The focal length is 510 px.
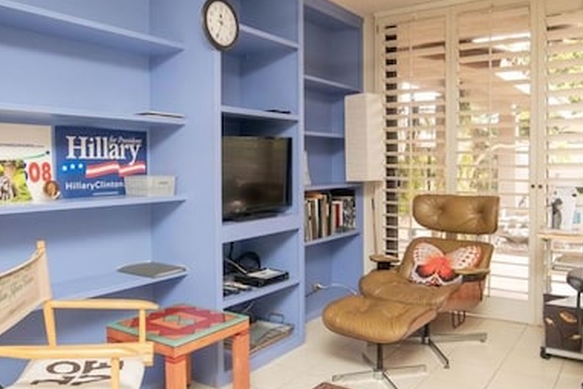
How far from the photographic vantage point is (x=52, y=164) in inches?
98.1

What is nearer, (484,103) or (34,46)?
(34,46)

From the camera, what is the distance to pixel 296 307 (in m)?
3.51

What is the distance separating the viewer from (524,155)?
375 cm

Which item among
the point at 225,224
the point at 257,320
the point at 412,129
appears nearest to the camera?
the point at 225,224

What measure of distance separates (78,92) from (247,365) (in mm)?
1609

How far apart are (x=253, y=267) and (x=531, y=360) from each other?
184 centimetres

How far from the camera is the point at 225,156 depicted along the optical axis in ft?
9.56

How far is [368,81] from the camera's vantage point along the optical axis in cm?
448

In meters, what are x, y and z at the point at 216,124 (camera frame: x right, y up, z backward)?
(-0.40, 0.37, -2.72)

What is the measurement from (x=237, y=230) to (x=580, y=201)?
2.25 m

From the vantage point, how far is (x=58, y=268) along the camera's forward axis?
2.55 metres

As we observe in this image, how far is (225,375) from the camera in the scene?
2922mm

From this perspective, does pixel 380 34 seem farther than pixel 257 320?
Yes

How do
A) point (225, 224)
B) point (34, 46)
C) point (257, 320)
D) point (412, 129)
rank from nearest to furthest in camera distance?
1. point (34, 46)
2. point (225, 224)
3. point (257, 320)
4. point (412, 129)

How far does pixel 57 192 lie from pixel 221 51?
1.10 meters

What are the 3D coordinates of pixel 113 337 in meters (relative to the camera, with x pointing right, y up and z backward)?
(-0.81, -0.65, -2.38)

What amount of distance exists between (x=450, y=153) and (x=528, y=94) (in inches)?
28.2

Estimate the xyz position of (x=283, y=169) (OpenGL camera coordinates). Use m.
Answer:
(-0.05, 0.17, -3.34)

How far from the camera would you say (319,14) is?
4.04 meters

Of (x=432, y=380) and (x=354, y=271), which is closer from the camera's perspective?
(x=432, y=380)

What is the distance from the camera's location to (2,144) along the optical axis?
7.54 ft

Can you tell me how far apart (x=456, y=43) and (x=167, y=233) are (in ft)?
8.86
